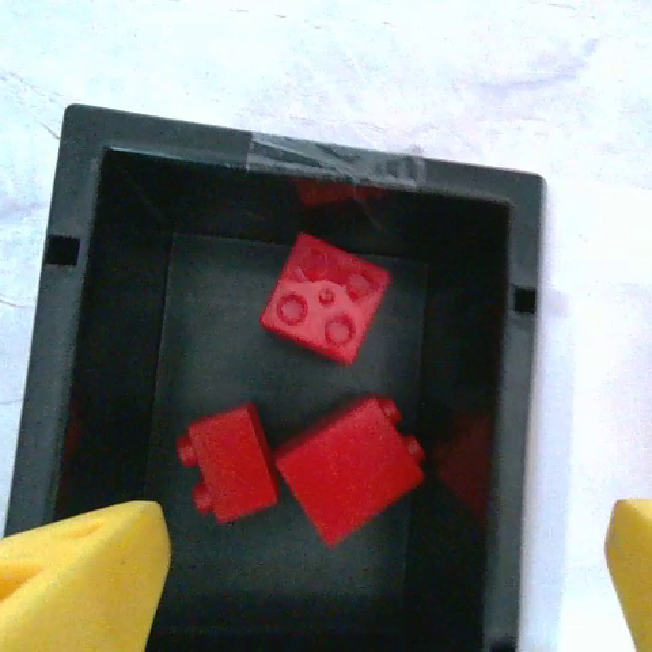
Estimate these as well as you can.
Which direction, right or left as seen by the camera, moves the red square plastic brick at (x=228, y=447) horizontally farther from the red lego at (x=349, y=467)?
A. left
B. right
A.
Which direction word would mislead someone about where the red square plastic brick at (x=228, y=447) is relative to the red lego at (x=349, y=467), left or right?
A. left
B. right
B.
